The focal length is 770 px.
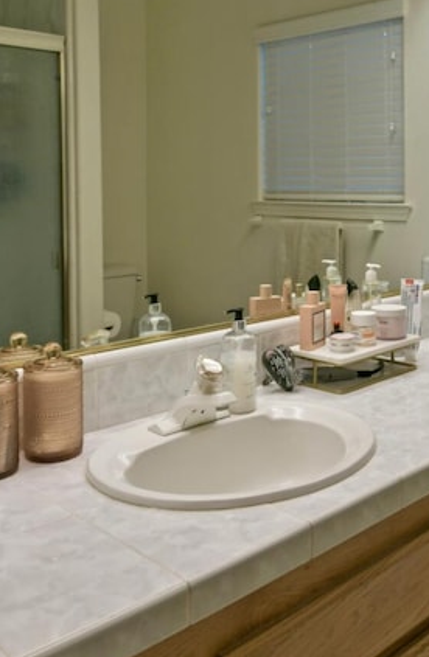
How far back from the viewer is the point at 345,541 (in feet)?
3.72

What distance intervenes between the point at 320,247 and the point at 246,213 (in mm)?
254

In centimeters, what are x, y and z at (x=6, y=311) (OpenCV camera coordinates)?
(-35, -4, 139)

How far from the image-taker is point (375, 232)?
202 centimetres

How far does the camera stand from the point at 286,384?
1653 millimetres

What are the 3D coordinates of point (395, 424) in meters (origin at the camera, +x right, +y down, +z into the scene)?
(0.34, 0.17, 1.45)

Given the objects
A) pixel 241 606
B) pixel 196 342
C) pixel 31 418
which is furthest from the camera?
pixel 196 342

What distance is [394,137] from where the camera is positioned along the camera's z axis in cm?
205

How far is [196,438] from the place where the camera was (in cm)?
143

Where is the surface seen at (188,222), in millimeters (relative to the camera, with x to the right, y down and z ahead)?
(-51, -224, 1615)

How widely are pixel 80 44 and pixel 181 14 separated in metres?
0.25

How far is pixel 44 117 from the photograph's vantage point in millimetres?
1377

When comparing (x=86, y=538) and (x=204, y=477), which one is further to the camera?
(x=204, y=477)

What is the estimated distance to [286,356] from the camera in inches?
66.1

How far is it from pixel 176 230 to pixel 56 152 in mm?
300

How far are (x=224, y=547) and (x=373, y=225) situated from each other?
1.21 metres

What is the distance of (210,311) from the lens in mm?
1664

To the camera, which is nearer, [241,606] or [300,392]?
[241,606]

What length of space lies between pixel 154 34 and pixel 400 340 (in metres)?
0.89

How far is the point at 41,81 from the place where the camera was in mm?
1357

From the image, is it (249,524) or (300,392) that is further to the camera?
(300,392)

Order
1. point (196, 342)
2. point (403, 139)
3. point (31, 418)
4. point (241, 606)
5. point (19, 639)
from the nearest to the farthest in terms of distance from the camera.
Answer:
point (19, 639), point (241, 606), point (31, 418), point (196, 342), point (403, 139)

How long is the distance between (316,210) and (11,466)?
94 centimetres
